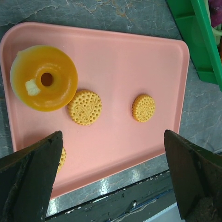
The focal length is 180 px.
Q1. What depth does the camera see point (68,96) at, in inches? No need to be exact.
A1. I'd say 8 in.

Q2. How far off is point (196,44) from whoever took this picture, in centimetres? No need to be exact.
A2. Its depth is about 32 cm.

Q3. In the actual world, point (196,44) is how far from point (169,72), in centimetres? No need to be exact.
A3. They're about 7 cm apart.

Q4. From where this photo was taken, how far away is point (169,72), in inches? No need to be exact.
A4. About 13 in.

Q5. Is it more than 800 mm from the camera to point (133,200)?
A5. No.

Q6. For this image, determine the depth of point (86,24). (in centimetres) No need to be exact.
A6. Its depth is about 23 cm.

